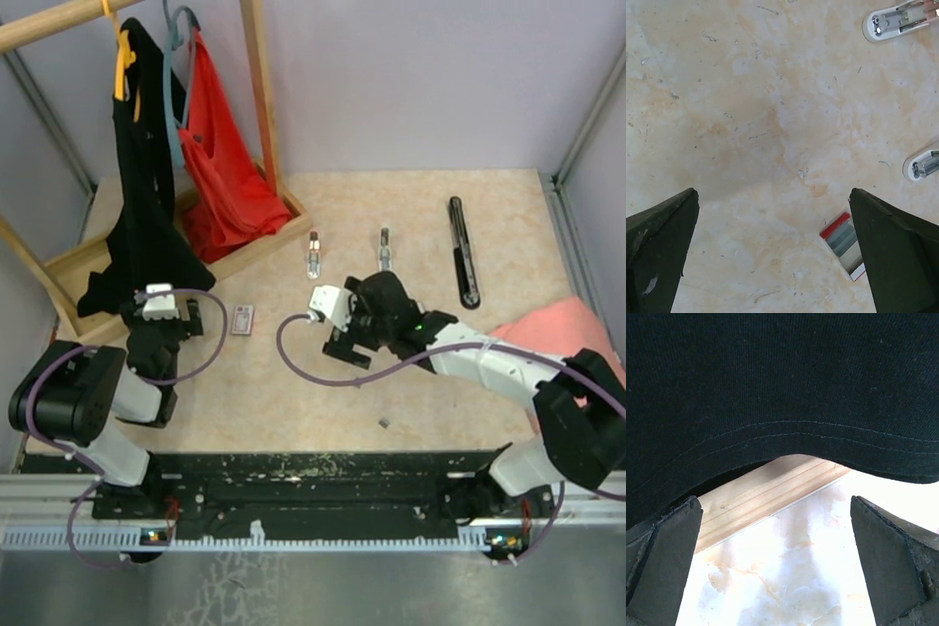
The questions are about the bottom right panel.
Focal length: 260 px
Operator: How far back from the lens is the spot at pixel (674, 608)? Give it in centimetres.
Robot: approx. 10.9 cm
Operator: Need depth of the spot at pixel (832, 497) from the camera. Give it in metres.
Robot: approx. 0.236 m
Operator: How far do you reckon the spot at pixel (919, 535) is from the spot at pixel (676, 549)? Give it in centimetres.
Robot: approx. 9.8 cm
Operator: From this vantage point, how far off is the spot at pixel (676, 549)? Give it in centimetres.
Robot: approx. 11.0 cm
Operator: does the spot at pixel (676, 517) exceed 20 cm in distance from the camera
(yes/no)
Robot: no
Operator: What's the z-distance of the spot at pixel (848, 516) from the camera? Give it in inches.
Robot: approx. 8.8 in
